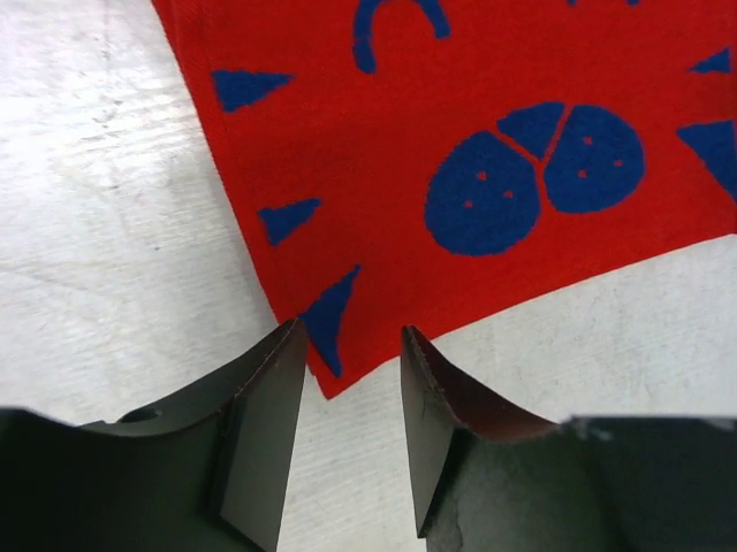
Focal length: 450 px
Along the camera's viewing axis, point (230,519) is 74 millimetres out.
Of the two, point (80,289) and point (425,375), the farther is point (80,289).
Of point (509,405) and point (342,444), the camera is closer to point (509,405).
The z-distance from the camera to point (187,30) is 154 millimetres.
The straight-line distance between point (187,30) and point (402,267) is 121 millimetres.
